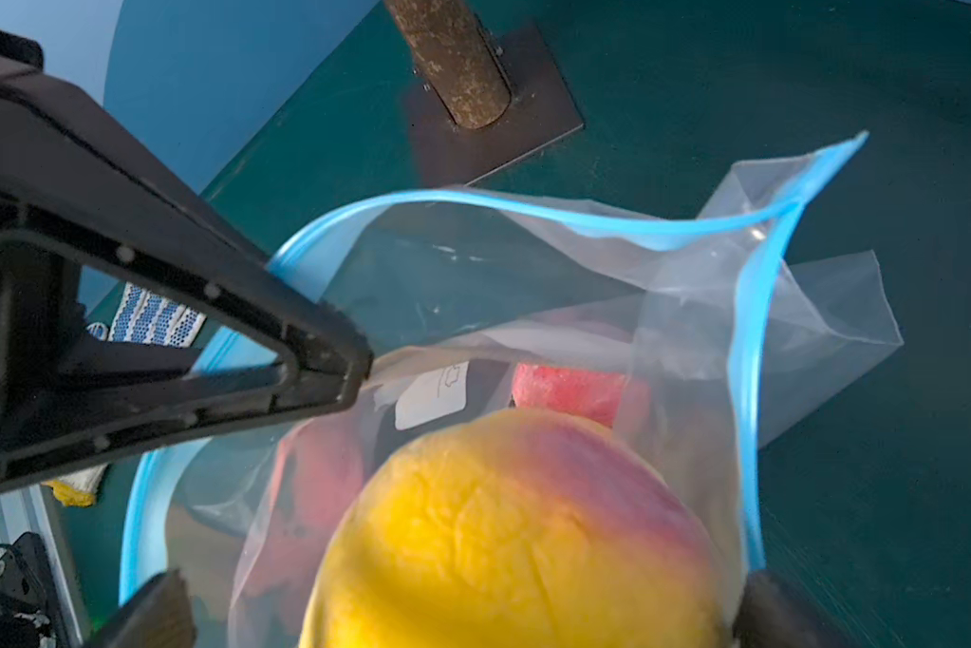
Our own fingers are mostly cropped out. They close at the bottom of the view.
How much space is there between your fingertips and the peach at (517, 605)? 12 millimetres
